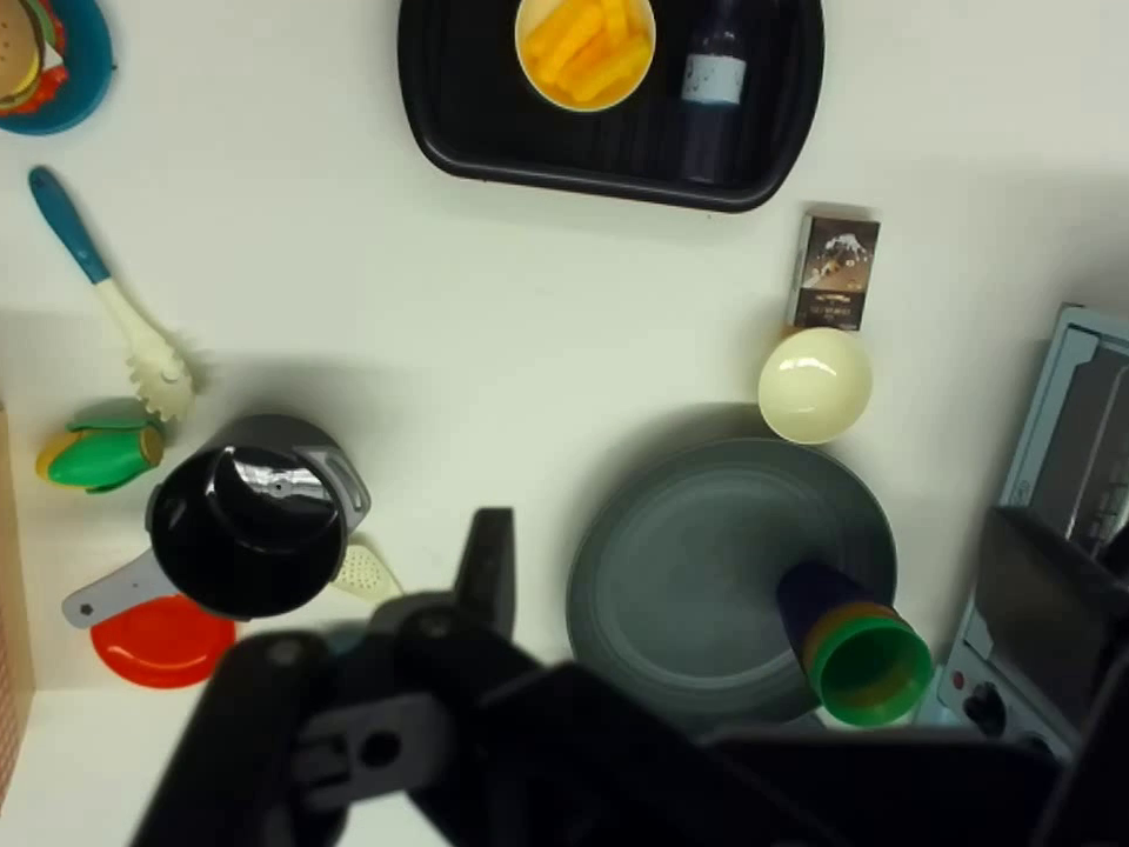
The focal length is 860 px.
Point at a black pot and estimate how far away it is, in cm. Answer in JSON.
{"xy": [251, 531], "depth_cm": 59.9}
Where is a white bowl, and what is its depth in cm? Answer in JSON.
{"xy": [585, 53], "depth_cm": 51.2}
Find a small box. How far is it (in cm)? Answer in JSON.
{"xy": [834, 271], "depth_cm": 58.7}
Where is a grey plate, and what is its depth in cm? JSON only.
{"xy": [689, 566], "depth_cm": 65.5}
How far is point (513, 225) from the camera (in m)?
0.564
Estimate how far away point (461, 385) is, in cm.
59.5
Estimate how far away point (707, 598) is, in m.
0.667
